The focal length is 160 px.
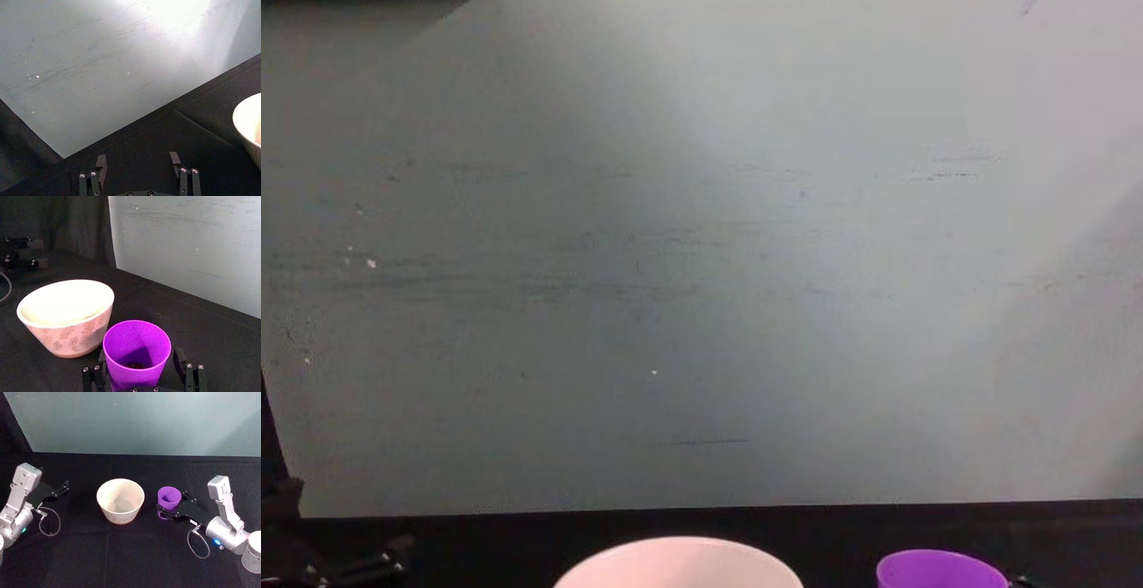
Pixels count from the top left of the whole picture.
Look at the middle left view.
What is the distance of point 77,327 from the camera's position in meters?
0.19

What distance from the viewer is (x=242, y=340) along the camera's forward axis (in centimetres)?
27.1

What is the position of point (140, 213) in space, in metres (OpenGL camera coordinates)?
(0.049, 0.384, -0.760)

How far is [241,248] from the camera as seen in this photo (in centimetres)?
54.1

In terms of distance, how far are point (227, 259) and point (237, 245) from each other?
56 millimetres

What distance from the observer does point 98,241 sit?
866 mm

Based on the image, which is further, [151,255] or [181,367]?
[151,255]

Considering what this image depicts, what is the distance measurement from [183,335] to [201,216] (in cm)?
49.9

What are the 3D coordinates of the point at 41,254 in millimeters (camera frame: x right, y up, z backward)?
(-415, 188, -749)

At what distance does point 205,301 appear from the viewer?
0.37 m

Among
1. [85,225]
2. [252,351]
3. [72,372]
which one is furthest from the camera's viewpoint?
[85,225]

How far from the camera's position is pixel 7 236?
70.1 cm

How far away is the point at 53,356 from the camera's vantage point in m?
0.24

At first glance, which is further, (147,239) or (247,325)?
(147,239)

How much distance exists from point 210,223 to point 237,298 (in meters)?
0.30

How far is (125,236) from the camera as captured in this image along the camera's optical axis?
0.88m

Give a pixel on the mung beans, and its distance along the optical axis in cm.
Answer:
[134, 365], 16.9 cm

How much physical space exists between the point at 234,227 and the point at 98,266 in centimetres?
48.0
